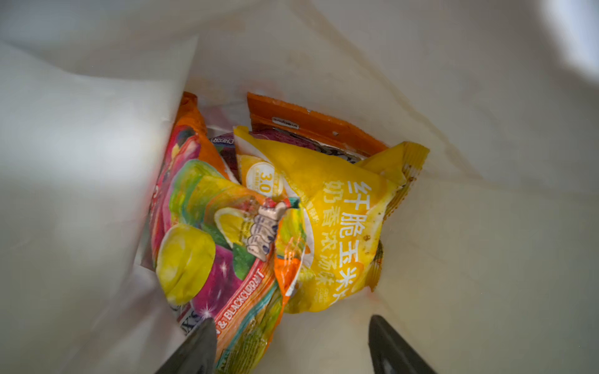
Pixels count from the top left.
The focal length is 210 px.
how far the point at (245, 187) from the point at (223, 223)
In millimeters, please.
24 millimeters
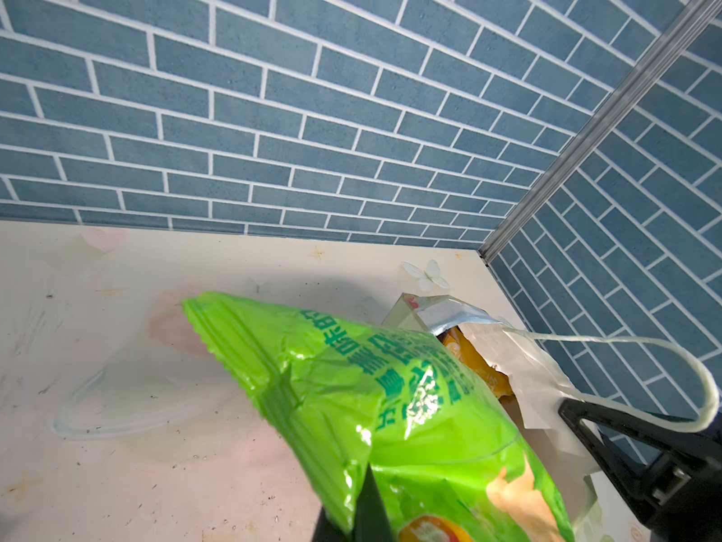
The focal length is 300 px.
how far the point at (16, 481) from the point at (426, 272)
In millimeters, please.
645 millimeters
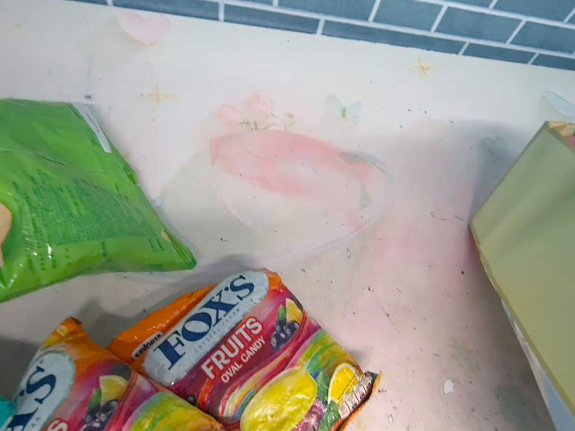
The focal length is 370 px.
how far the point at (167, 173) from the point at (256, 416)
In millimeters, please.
207 millimeters
